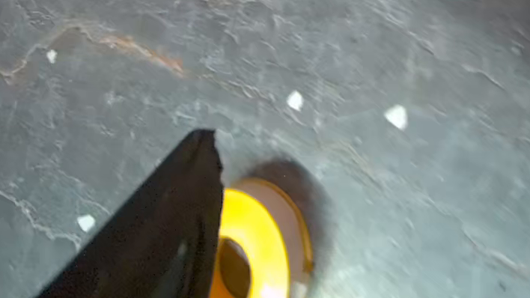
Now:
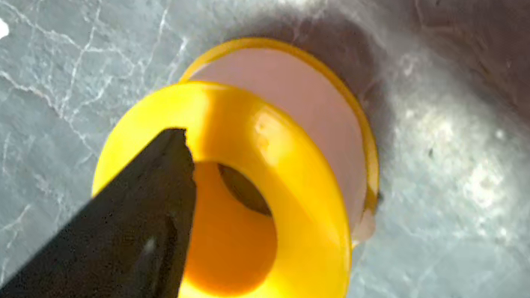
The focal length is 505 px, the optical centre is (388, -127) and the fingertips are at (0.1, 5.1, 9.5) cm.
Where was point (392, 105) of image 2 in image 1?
[313, 200]
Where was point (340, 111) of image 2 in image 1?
[285, 209]
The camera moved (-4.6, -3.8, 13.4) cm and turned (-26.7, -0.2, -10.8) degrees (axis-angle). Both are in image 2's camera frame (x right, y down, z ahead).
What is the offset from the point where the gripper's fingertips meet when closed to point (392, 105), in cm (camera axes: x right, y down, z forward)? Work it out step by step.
Same point in image 1: (313, 200)
Lens distortion: small, but non-square pixels can throw off triangulation
Depth by eye ≈ 11.8 cm
Right of the camera ≈ 0.1 cm
Down from the camera ≈ 5.1 cm
From the fingertips = (right, down, depth) − fingertips = (0.1, 5.1, 11.8) − (0.1, 5.1, 9.5) = (0.0, 0.0, 2.3) cm
Is that point where the fingertips would close? no
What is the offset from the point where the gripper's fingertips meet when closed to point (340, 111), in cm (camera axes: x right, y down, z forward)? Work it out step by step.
Same point in image 1: (285, 209)
Lens distortion: small, but non-square pixels can throw off triangulation
Depth by eye ≈ 11.3 cm
Right of the camera ≈ -1.1 cm
Down from the camera ≈ 5.0 cm
From the fingertips = (right, down, depth) − fingertips = (-1.1, 5.0, 11.3) − (0.1, 5.1, 9.5) = (-1.2, -0.1, 1.8) cm
Is that point where the fingertips would close? no
